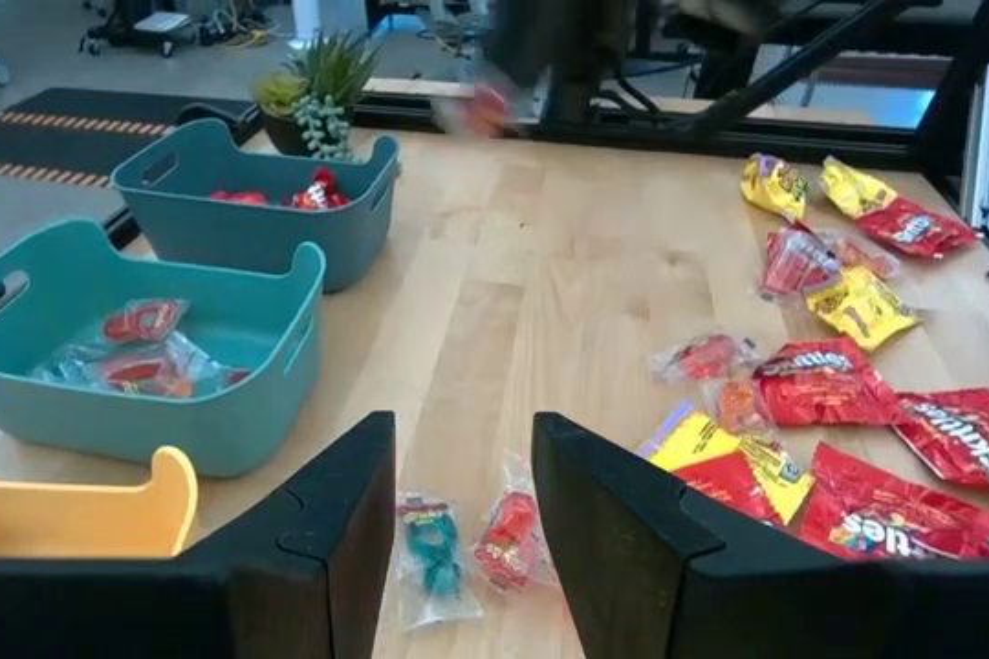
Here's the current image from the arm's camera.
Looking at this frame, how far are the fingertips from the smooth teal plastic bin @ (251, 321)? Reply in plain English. Distance from the fingertips to the smooth teal plastic bin @ (251, 321): 13 inches.
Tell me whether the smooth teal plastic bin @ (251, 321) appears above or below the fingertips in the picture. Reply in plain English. In the picture, the smooth teal plastic bin @ (251, 321) is above the fingertips.
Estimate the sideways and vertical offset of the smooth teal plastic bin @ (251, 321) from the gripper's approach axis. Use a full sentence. In the tool frame, pointing the fingers straight at the smooth teal plastic bin @ (251, 321) calls for a shift of 5 inches to the left and 3 inches down.
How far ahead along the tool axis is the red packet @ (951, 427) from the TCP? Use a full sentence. The fingertips would come level with the red packet @ (951, 427) after a forward move of 8 inches.
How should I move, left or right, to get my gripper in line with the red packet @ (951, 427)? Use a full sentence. In the photo, the red packet @ (951, 427) is found to the right of the gripper.
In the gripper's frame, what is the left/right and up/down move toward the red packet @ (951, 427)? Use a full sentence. Aligning the claw with the red packet @ (951, 427) in the gripper frame takes 11 inches to the right and 4 inches down.
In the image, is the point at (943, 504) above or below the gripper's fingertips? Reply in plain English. The point at (943, 504) appears below the gripper's fingertips in the image.
